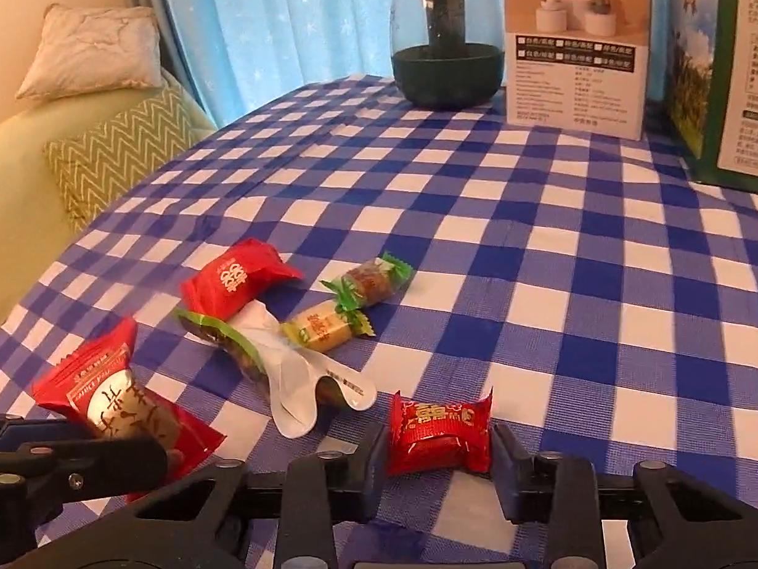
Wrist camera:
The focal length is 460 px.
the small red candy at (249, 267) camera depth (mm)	240
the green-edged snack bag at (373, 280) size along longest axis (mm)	41
